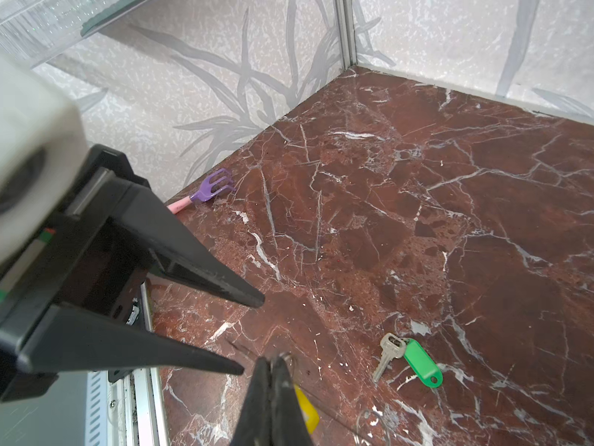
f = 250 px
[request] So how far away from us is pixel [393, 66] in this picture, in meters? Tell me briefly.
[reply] Looking through the camera, pixel [393, 66] is about 0.666 meters away.
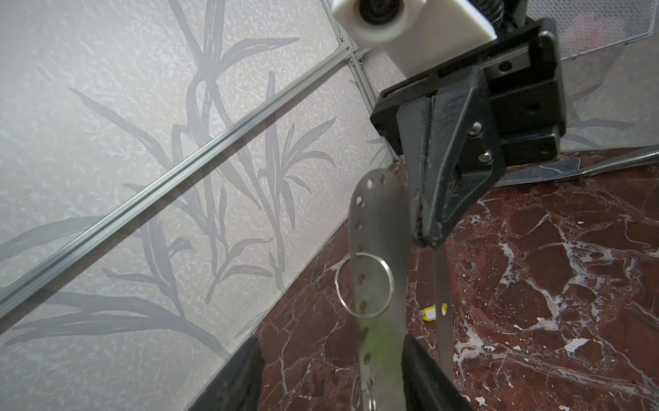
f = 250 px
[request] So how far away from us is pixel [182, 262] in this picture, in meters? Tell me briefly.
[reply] Looking through the camera, pixel [182, 262] is about 0.572 meters away.
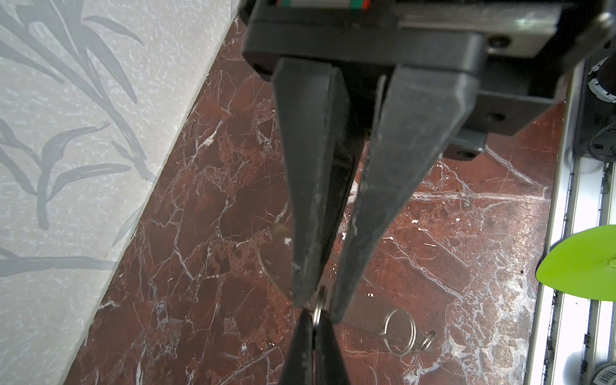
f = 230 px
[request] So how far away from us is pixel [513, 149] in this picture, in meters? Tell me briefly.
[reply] Looking through the camera, pixel [513, 149] is about 0.319 meters away.
